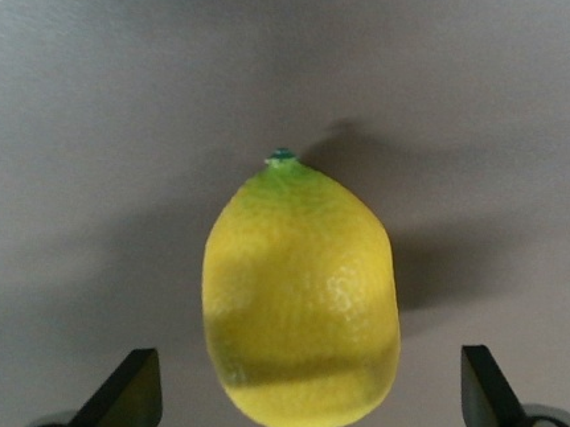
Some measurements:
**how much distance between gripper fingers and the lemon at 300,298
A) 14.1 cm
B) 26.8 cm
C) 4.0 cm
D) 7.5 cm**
C) 4.0 cm

